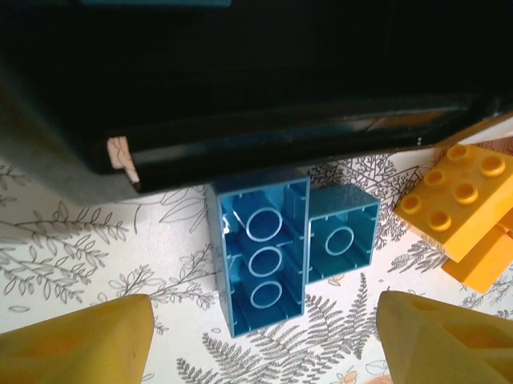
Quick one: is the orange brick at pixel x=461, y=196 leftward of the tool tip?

Nope.

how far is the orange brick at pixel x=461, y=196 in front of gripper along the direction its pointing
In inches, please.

The orange brick at pixel x=461, y=196: 2 inches.

